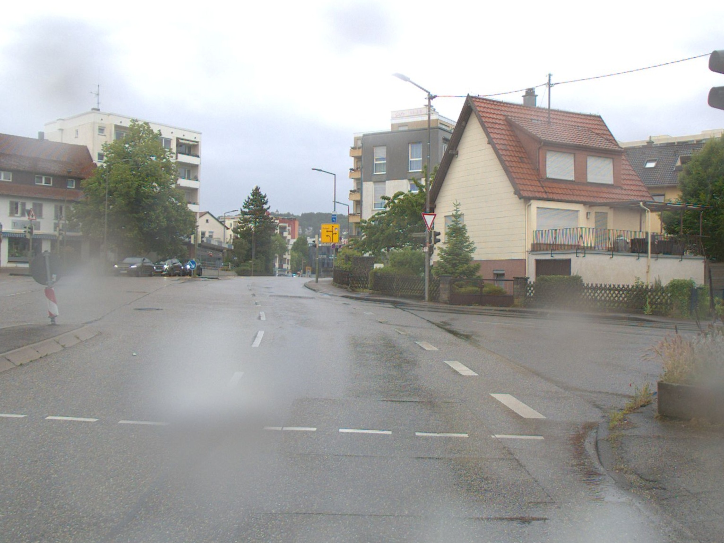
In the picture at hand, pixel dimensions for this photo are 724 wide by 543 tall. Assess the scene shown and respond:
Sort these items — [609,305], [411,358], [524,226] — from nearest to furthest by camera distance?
[411,358] → [609,305] → [524,226]

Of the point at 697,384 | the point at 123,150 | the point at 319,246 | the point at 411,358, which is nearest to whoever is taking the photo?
the point at 697,384

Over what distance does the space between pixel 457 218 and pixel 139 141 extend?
49673 millimetres

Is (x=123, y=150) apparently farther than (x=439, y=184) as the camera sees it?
Yes

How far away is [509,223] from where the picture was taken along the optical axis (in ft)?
110

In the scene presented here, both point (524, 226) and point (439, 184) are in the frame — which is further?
point (439, 184)

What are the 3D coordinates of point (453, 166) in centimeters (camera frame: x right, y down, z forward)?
(455, -495, 3753)

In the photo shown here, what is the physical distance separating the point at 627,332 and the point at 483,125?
59.9 feet

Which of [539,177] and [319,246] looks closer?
[539,177]

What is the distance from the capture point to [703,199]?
129ft

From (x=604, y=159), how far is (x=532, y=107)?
4.39 meters

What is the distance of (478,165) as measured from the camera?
3564cm

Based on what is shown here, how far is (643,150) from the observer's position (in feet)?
192

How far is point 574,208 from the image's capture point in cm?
3354

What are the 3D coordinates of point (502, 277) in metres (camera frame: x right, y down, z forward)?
(6.36, 0.25, 34.39)

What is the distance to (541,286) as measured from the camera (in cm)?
2905

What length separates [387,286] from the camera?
3461cm

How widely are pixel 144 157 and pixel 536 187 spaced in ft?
171

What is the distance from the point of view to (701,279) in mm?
32953

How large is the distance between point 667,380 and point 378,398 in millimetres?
3193

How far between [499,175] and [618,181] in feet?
20.1

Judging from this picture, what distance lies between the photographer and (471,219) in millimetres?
36073

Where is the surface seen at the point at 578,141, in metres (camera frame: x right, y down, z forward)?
(9.92, -5.70, 34.67)
